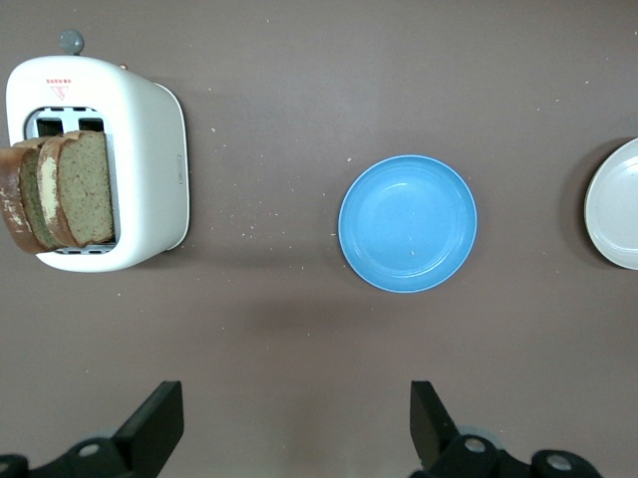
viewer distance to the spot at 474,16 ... 52.0 centimeters.
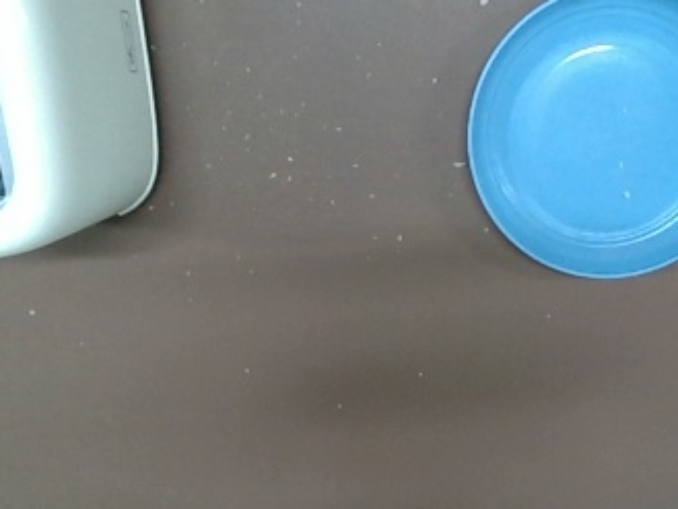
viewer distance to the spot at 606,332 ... 58.1 centimeters.
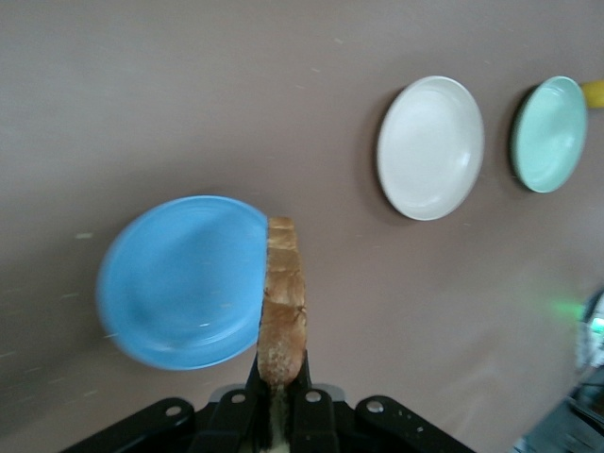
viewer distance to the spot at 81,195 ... 34.4 centimeters.
